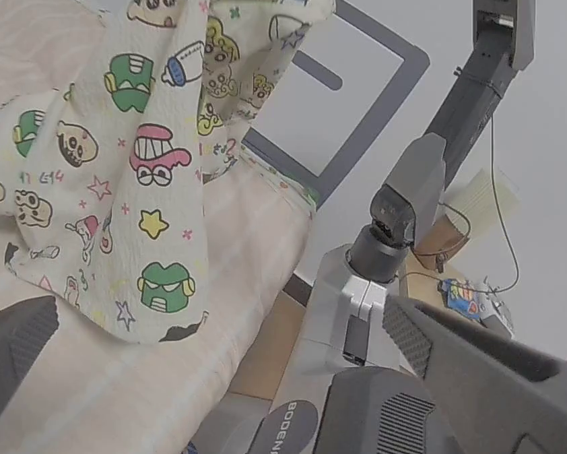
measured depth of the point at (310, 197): 92.1 centimeters
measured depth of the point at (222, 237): 60.8 centimeters
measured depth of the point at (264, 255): 64.5 centimeters
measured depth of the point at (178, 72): 19.7 centimeters
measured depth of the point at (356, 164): 92.4 centimeters
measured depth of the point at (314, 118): 89.6 centimeters
